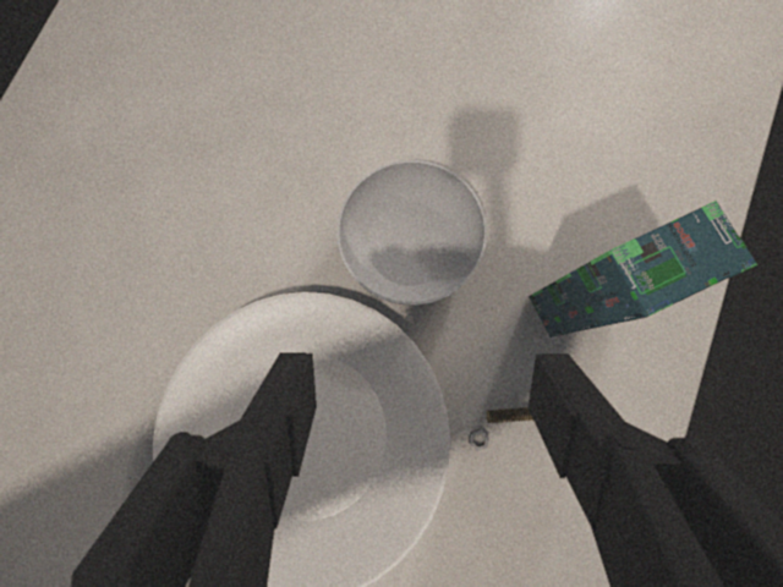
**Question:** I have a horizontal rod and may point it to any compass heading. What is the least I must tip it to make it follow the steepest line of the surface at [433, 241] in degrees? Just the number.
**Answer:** 0

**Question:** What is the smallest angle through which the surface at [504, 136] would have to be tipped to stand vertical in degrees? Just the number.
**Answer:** 90

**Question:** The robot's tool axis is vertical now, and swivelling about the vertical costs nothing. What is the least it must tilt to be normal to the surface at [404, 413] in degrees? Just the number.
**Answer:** 24

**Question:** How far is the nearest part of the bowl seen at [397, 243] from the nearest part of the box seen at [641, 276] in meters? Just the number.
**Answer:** 0.05

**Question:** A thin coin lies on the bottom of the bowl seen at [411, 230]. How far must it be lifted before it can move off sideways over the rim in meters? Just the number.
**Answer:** 0.03

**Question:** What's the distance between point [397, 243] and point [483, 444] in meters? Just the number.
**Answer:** 0.16

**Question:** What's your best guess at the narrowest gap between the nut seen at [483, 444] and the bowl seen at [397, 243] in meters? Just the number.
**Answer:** 0.10

